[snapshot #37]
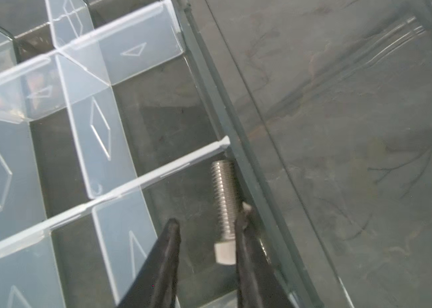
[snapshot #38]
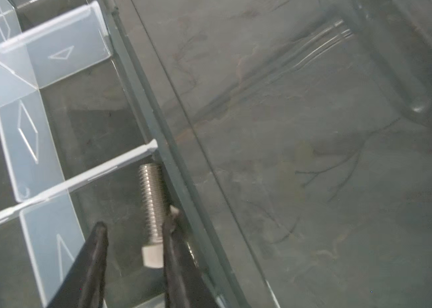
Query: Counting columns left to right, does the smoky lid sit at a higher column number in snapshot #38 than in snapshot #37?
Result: no
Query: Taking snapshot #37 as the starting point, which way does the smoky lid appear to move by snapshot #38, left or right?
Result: left
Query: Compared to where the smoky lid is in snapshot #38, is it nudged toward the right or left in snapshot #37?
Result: right
